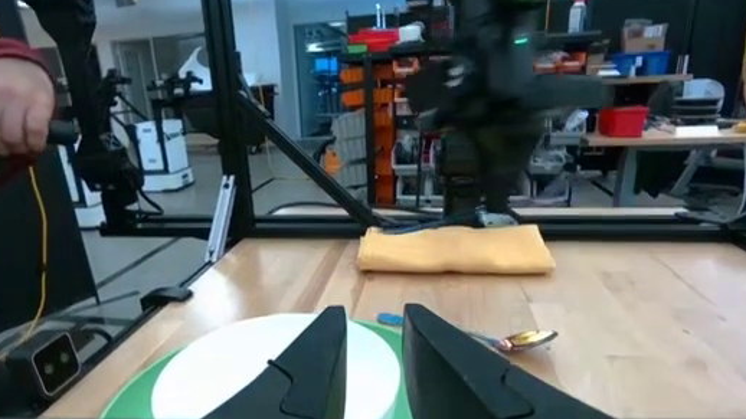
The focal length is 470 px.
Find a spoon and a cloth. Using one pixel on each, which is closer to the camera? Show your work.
Spoon: at (524, 340), depth ≈ 42.0 cm
Cloth: at (464, 249), depth ≈ 61.6 cm
Depths: 42.0 < 61.6
Answer: spoon
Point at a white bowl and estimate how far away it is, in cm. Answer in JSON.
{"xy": [221, 362], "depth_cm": 31.8}
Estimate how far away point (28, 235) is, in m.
2.212
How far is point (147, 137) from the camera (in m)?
4.546
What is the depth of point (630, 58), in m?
3.548
